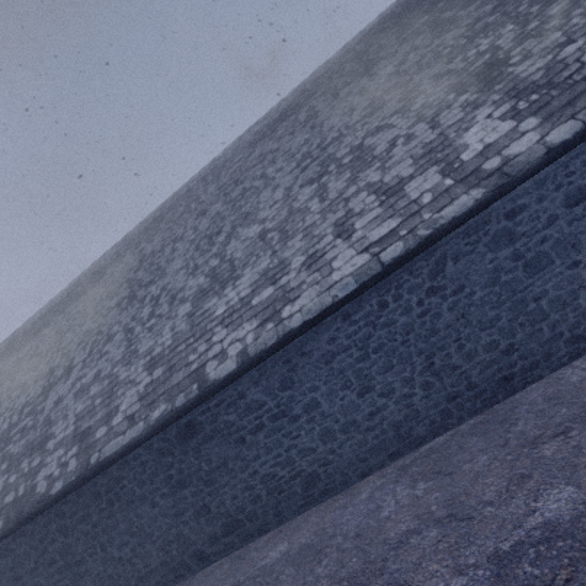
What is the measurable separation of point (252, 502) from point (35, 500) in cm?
502

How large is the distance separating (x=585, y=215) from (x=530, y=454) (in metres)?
3.86

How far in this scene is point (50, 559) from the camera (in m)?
9.93

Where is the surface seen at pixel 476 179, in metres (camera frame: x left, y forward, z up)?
(-2.97, 7.91, 1.87)

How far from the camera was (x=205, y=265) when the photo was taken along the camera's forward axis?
11481mm

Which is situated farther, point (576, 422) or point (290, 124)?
point (290, 124)

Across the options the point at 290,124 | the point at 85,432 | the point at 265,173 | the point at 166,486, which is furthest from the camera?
the point at 290,124

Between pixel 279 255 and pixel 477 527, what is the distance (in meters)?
6.19

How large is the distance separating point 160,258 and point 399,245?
7.91 metres

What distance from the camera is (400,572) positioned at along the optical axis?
5242mm

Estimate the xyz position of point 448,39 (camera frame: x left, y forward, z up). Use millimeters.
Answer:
(-3499, 10916, 5789)

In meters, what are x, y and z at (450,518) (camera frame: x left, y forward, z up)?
(-1.81, 5.64, -2.64)

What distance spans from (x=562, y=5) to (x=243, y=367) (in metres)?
9.14

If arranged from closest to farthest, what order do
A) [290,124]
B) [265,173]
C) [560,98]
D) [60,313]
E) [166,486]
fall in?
1. [560,98]
2. [166,486]
3. [265,173]
4. [290,124]
5. [60,313]

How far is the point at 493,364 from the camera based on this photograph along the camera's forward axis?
7.87 metres

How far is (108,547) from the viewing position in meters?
9.60

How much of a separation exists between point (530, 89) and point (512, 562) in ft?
24.6

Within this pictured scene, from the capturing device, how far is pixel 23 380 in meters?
14.5

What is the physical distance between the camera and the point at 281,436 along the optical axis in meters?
8.68

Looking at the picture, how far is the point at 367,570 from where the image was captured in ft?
18.6

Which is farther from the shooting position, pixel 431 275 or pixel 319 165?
pixel 319 165

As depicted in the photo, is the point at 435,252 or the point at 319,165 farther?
the point at 319,165

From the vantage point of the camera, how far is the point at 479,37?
10.3 meters
